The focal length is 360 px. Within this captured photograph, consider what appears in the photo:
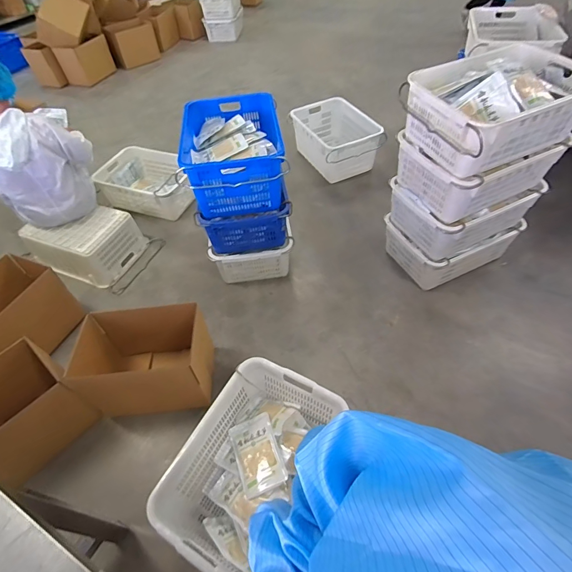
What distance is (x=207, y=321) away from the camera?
6.089 ft

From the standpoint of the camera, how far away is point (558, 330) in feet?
5.453

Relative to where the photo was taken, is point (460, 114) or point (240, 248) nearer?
point (460, 114)

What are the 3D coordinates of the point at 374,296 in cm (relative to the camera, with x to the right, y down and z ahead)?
(47.2, 5.5, 192.4)

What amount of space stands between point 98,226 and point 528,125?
2133 millimetres

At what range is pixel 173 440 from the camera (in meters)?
1.498

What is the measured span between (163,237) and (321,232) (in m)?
1.040

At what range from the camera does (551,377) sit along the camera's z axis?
1.523 meters

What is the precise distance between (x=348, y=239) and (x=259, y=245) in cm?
62.7

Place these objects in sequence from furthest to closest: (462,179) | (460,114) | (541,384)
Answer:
(541,384) → (462,179) → (460,114)

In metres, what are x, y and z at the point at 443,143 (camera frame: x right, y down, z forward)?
(0.592, -0.536, 1.344)

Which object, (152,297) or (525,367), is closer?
(525,367)

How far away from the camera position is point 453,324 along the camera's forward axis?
1.826 metres

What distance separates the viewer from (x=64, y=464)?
1462 millimetres

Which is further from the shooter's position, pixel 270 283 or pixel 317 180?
pixel 317 180

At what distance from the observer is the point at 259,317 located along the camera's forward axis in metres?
1.876

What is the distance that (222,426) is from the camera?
1.397 m

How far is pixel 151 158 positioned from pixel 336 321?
186.2cm

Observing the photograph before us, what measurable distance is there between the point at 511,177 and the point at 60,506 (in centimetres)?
190.9

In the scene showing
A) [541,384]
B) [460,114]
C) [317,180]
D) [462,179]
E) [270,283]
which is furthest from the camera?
[317,180]

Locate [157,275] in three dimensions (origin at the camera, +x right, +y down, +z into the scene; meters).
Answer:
(-0.754, -0.064, 2.114)

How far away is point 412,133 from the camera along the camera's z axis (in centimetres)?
148.2

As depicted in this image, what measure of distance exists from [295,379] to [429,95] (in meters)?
1.147
